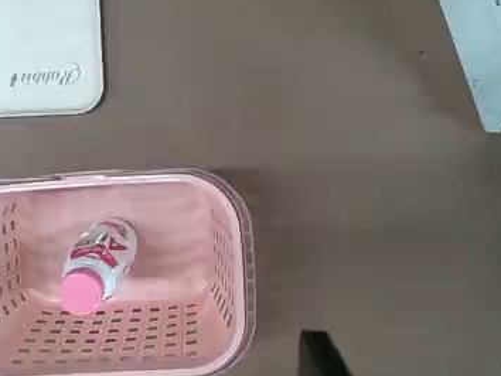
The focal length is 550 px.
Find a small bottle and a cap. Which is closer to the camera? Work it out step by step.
Small bottle: at (104, 252), depth: about 53.0 cm
Cap: at (81, 286), depth: about 47.7 cm
Comparison: 47.7 < 53.0
Answer: cap
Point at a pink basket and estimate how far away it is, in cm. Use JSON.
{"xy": [179, 318], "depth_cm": 62.8}
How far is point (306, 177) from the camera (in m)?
0.67
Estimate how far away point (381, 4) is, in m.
0.65
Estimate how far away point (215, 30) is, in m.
0.66
